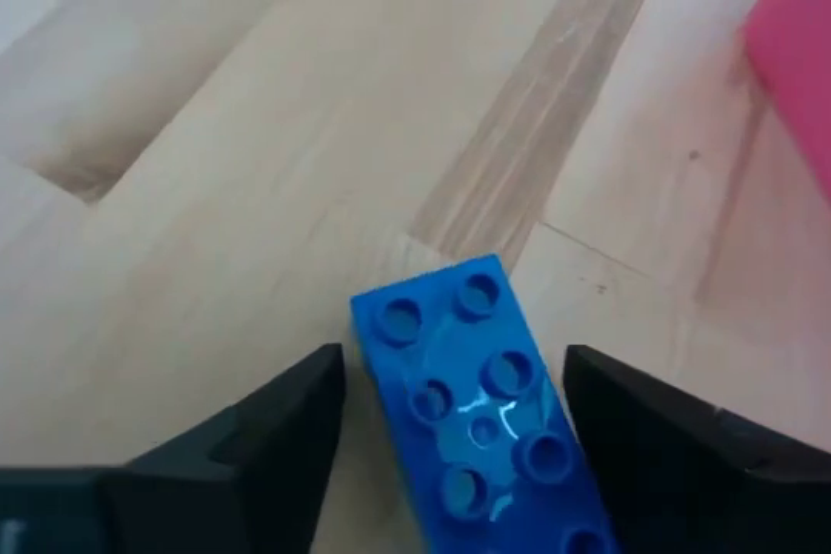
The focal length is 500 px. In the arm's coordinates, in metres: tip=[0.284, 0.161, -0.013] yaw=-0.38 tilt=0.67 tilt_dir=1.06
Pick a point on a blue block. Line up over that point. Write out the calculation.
Blue block: at (479, 399)
Spot straight below the gripper: (453, 365)
Gap right in the image ≈ 0.000 m
Gap up in the image ≈ -0.009 m
Image right, in the arm's axes = (cos(yaw), sin(yaw)) = (cos(-0.38), sin(-0.38)) = (0.929, -0.371)
Image up, in the arm's axes = (-sin(yaw), cos(yaw)) = (0.371, 0.929)
Move = gap right * image right + gap up * image up = 0.000 * (0.929, -0.371) + (-0.009) * (0.371, 0.929) = (-0.003, -0.008) m
New position = tip + move = (0.284, 0.161) + (-0.003, -0.008) = (0.281, 0.153) m
Length of the move = sqrt((-0.003)^2 + (-0.008)^2) = 0.009 m
Lined up before moving (within 0.02 m)? 0.009 < 0.02, so yes
